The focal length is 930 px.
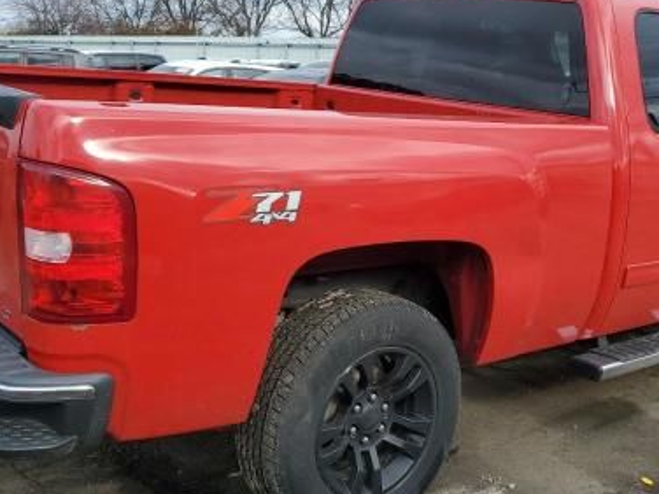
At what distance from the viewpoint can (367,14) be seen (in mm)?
4734

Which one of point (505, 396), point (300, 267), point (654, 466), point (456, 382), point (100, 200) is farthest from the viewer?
point (505, 396)

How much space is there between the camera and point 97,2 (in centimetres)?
6784

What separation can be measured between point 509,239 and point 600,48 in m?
0.95

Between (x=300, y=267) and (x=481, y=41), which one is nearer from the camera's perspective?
(x=300, y=267)

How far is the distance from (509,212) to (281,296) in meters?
0.96

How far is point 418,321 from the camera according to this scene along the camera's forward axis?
309 cm

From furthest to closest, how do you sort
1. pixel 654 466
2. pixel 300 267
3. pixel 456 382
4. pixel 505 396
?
pixel 505 396, pixel 654 466, pixel 456 382, pixel 300 267

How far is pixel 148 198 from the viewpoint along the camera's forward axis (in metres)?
2.41

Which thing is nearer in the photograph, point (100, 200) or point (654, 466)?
point (100, 200)

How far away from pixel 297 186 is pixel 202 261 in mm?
357

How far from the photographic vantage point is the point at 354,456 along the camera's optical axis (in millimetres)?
3169

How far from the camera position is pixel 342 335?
2.90 m

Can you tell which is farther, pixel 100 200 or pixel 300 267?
pixel 300 267

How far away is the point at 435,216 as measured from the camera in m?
3.01

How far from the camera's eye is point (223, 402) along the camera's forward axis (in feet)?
8.90

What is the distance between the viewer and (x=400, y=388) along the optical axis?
126 inches

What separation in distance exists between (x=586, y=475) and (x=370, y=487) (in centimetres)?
109

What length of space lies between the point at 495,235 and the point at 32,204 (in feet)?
5.12

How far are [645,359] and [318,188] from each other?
1980mm

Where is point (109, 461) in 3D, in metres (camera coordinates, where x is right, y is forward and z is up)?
(-0.89, 3.82, -0.88)

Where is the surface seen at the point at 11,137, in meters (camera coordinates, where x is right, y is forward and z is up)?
(-0.83, 2.48, 0.29)

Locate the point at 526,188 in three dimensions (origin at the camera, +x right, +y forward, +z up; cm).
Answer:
(70, 327, 21)
